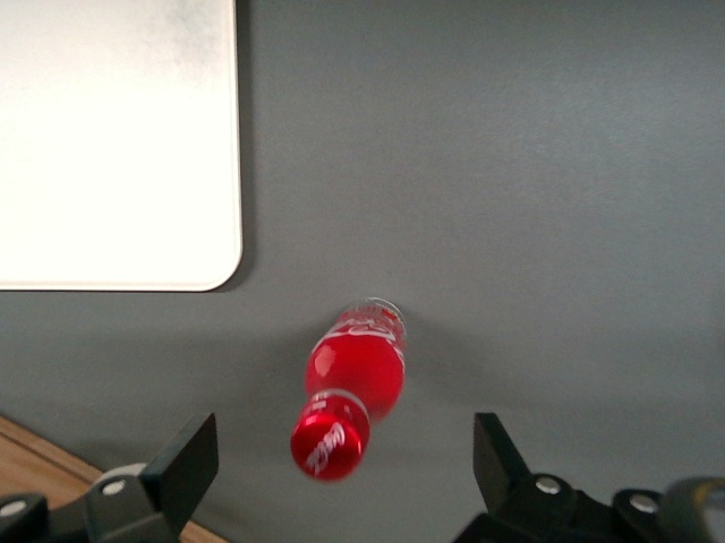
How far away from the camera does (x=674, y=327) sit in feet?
1.055

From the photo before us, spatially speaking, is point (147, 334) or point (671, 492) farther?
point (147, 334)

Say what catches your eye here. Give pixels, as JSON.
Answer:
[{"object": "coke bottle", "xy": [346, 389]}]

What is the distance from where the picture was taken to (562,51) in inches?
12.21

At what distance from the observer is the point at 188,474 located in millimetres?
119

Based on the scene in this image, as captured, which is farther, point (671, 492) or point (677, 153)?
point (677, 153)

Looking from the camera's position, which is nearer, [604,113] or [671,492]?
[671,492]

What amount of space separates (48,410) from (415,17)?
1.424 feet

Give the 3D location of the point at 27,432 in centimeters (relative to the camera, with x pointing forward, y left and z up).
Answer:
(36.9, 29.0, -13.8)

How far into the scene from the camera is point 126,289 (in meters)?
0.350

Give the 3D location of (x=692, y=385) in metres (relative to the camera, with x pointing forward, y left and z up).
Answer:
(0.324, -0.244, -0.085)

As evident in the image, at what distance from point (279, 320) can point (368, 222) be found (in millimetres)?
104

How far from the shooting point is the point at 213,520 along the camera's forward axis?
14.35 inches

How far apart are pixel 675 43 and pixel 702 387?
25.1cm

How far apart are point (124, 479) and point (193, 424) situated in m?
0.030

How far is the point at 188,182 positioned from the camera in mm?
338

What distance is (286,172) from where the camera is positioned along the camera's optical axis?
13.10 inches

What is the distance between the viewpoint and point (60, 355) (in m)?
0.362
